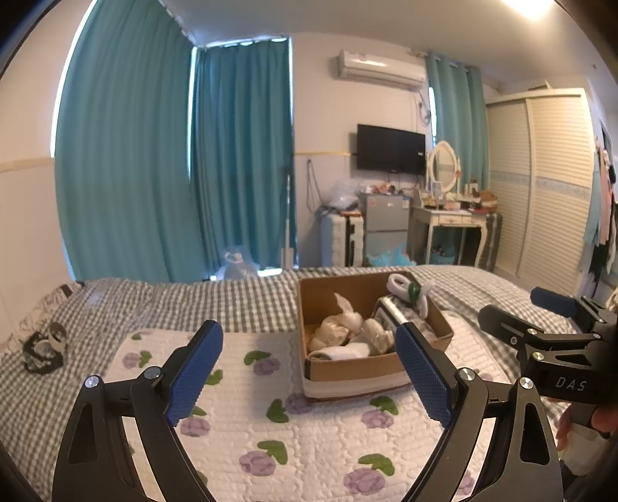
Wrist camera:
The camera sees the surface at (426,195) at a depth of 2.0 m.
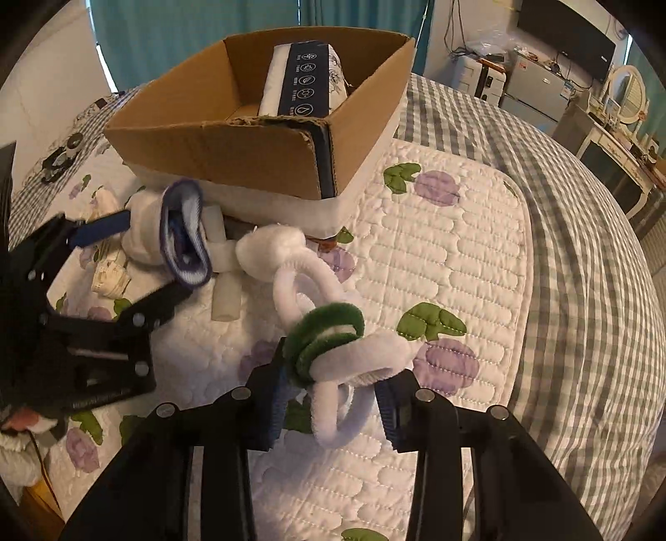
The camera sees the surface at (381,234) at a depth of 0.2 m.
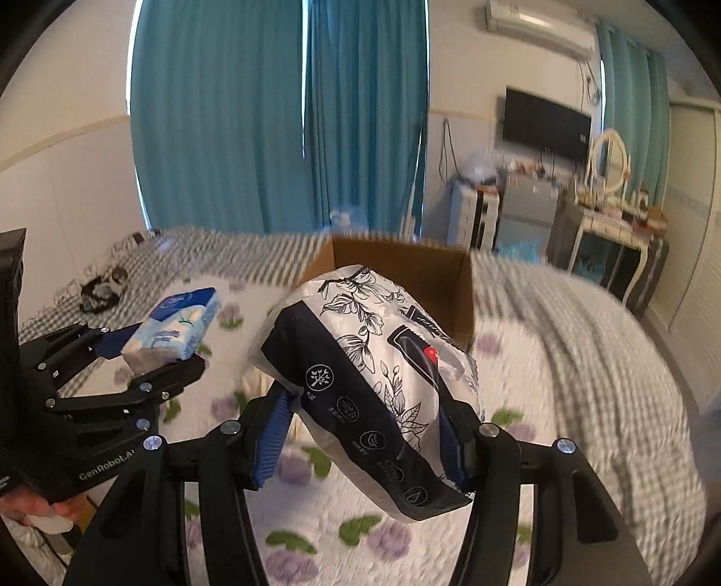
The camera sees the surface at (270,280) at a depth of 0.6 m.
